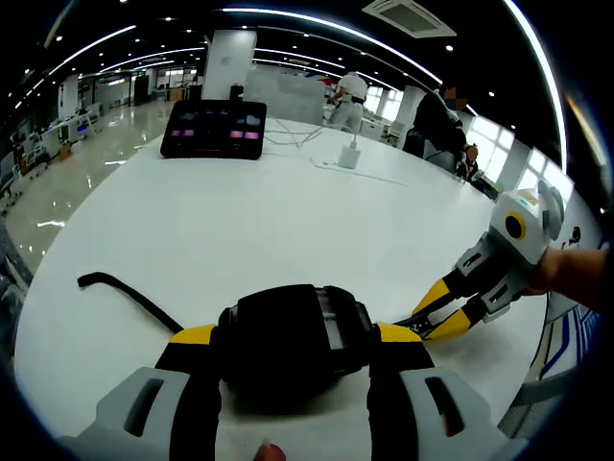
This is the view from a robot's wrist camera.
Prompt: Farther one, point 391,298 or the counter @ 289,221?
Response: the counter @ 289,221

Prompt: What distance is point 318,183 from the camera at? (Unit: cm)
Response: 37.5 cm

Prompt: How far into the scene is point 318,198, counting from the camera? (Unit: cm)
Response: 33.2 cm

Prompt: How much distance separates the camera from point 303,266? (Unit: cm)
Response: 21.3 cm

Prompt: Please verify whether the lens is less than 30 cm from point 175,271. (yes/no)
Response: yes

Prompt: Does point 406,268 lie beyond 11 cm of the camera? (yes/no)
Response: yes

